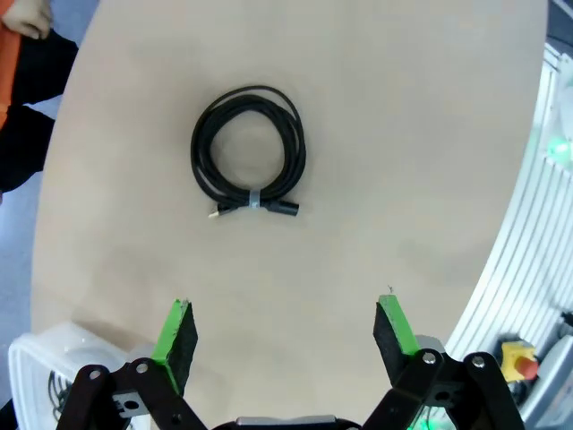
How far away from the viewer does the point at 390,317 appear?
120 mm

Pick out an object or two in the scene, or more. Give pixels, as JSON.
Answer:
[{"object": "cable", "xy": [249, 151]}]

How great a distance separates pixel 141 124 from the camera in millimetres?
346

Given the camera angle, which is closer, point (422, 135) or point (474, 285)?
point (422, 135)

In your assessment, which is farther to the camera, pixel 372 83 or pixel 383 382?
pixel 383 382

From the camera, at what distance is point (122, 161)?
0.354 meters

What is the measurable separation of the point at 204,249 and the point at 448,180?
296 millimetres

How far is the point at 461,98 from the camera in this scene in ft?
1.083

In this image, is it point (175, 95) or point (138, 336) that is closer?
point (175, 95)

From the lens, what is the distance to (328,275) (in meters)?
0.370

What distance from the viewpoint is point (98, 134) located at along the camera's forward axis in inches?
13.73

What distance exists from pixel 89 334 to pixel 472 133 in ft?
1.884

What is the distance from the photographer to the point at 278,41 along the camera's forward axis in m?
0.328

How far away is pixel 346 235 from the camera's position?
36.1cm

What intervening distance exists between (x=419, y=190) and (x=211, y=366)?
343 millimetres

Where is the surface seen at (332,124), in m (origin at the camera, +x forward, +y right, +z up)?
(0.341, 0.051, 0.105)

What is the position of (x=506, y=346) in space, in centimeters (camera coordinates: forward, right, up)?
(50.7, 43.9, -25.0)

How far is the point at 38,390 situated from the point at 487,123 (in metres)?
0.743
